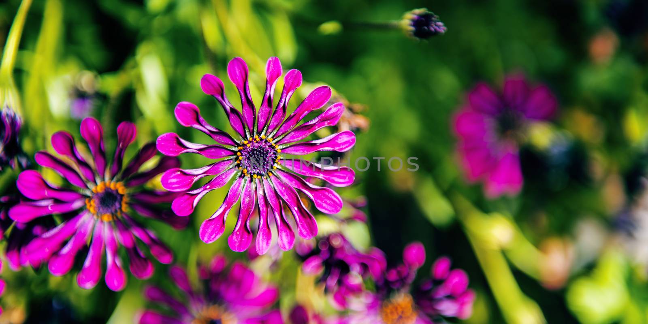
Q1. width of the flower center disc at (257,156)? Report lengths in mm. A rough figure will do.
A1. 13 mm

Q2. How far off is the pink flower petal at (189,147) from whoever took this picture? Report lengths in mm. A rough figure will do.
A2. 137 mm

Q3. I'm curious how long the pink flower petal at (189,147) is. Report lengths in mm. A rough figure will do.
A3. 22 mm

